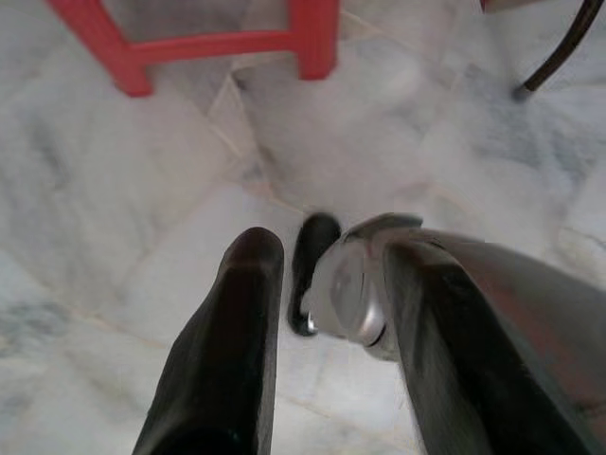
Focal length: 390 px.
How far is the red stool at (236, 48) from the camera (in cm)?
49.9
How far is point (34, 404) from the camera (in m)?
0.622
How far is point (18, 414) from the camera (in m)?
0.620
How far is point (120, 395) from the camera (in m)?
0.627
